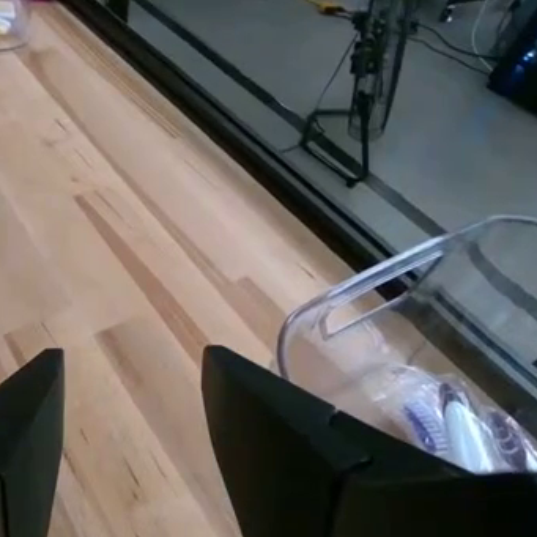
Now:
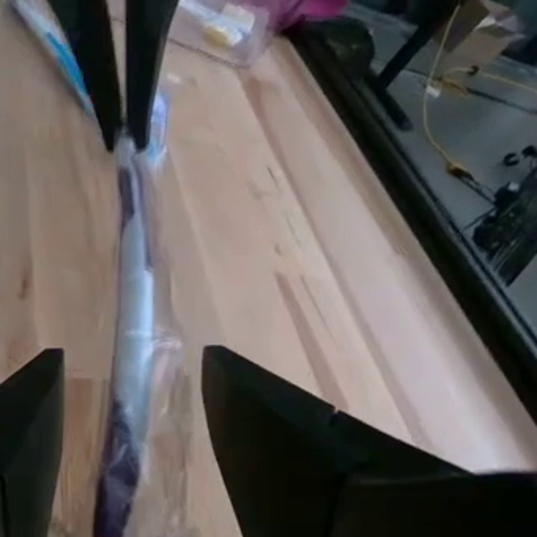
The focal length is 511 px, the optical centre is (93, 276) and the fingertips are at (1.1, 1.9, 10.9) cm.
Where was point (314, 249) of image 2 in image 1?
[103, 165]
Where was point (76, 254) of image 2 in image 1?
out of view
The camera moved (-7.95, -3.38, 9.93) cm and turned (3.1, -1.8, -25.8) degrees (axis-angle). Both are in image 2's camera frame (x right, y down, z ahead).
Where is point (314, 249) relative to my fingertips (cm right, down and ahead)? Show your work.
Match in image 1: (103, 165)
Lens distortion: small
Corrected for the turn = (103, 165) rotated by (-3.1, 1.8, 25.8) degrees = (159, 211)
Shift in x = 159 - 314 = -155 px
Pixels from centre = 159 - 93 = 66 px
Depth = (focal length * move right - pixels from centre * move ahead) / shift = (511 * (-7.95) - 66 * 9.93) / (-155) = (-4062.45 - 655.38) / (-155) = -4717.83 / (-155) = 30.4 cm
Right of the camera = (x - centre x) * depth / focal length = (314 - 93) * 30.4 / 511 = 13.1 cm
Down from the camera = (y - centre y) * depth / focal length = (249 - 276) * 30.4 / 511 = -1.6 cm
Offset = (right, down, depth) - fingertips = (13.1, -1.6, 30.4) - (1.1, 1.9, 10.9) = (12.0, -3.5, 19.5) cm
If I closed now, would that point be between the fingertips? no
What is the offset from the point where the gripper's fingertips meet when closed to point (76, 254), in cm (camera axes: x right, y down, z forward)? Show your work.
Match in image 1: out of view, so can't triangulate
Estimated depth: about 23.6 cm
Right of the camera = (x - centre x) * depth / focal length = (76 - 93) * 23.6 / 511 = -0.8 cm
Down from the camera = (y - centre y) * depth / focal length = (254 - 276) * 23.6 / 511 = -1.0 cm
Offset = (right, down, depth) - fingertips = (-0.8, -1.0, 23.6) - (1.1, 1.9, 10.9) = (-1.9, -2.9, 12.7) cm
If I closed now, would that point be between the fingertips? no
